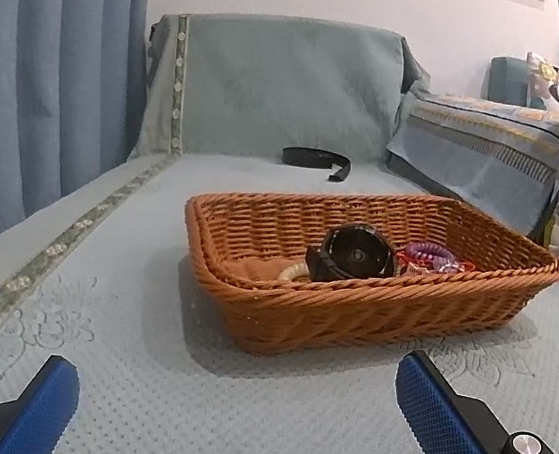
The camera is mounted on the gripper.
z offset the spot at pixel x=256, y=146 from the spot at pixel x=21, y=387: 0.990 m
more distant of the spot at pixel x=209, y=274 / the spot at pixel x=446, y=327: the spot at pixel x=446, y=327
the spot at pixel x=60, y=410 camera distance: 0.089 m
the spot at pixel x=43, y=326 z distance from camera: 0.261 m
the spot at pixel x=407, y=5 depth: 1.290 m
